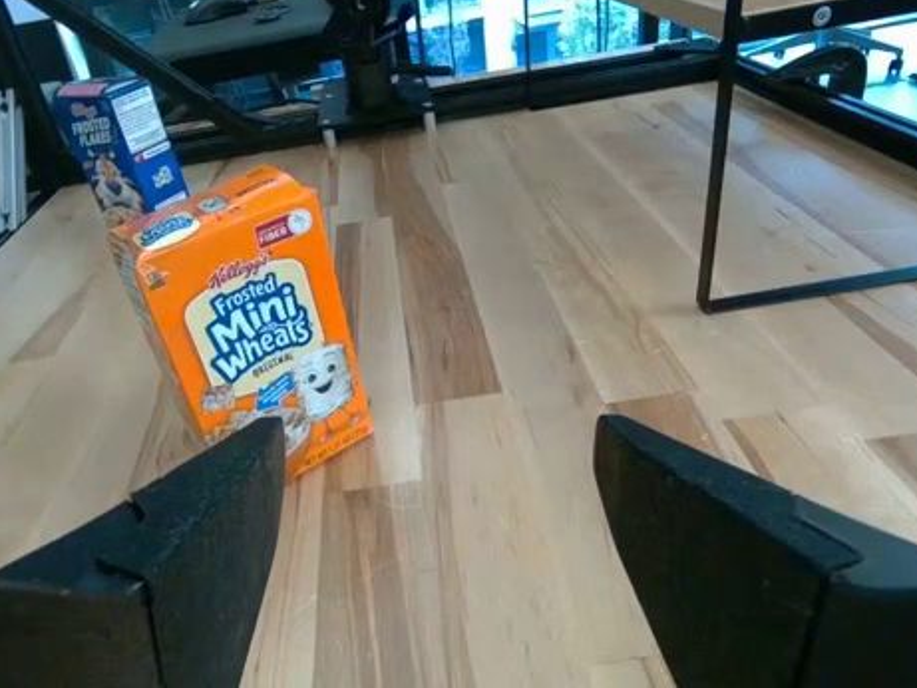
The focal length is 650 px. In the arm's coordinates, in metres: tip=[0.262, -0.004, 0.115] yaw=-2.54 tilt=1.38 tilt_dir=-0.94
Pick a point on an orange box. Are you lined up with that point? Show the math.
Orange box: at (225, 267)
Where the gripper would land if it went straight down: below the picture
Gap right in the picture ≈ -0.074 m
Gap up in the picture ≈ 0.129 m
Picture right, in the arm's axes = (cos(yaw), sin(yaw)) = (cos(-2.54), sin(-2.54)) = (-0.824, -0.566)
Picture up, in the arm's axes = (-sin(yaw), cos(yaw)) = (0.566, -0.824)
Move = gap right · picture right + gap up · picture up = -0.074 · (-0.824, -0.566) + 0.129 · (0.566, -0.824) = (0.134, -0.064) m
Goal = tip + move = (0.262, -0.004) + (0.134, -0.064) = (0.396, -0.068) m
Distance to move = √(0.134² + (-0.064)²) = 0.148 m
Lined up (within 0.02 m)? 0.148 ≥ 0.02, so no
